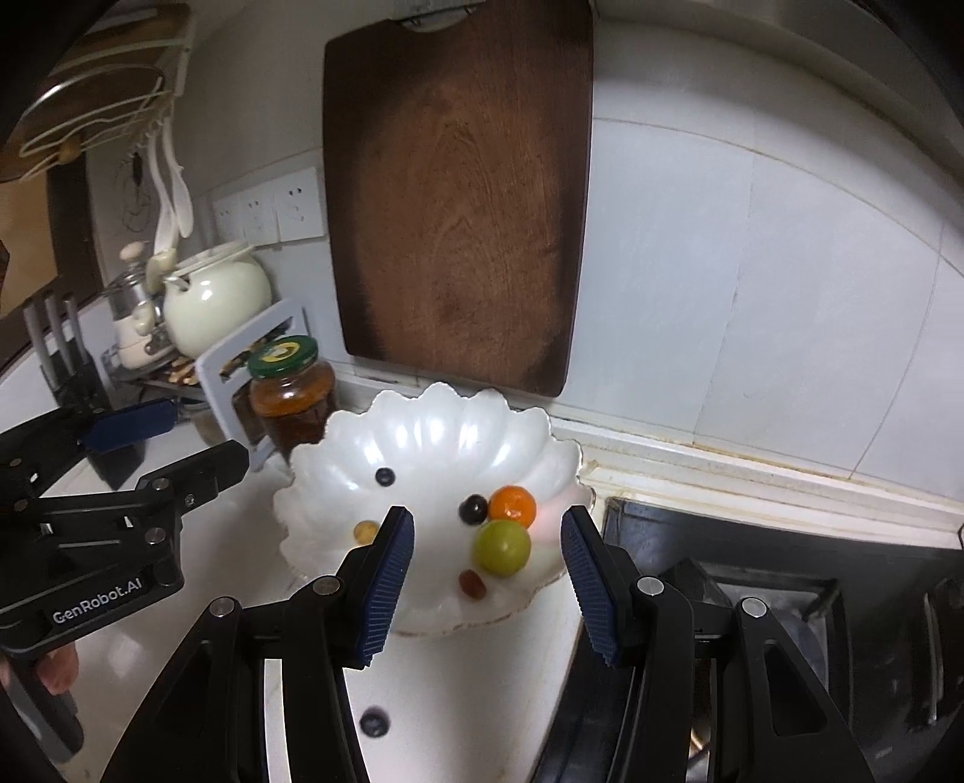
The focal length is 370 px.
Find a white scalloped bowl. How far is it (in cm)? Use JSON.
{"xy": [450, 447], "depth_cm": 41.5}
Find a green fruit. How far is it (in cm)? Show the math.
Pixel: (503, 545)
Edge pixels: (475, 538), (529, 556)
Apparent size = sqrt((529 - 475)^2 + (556 - 538)^2) = 57 px
Real size ≈ 4.6 cm
Distance from the camera = focal length * real size / apparent size = 370 * 4.6 / 57 = 29.9 cm
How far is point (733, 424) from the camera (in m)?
0.337
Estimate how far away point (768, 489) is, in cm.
34.5
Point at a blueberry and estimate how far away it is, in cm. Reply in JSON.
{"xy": [473, 509], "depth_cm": 33.2}
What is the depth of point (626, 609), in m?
0.070
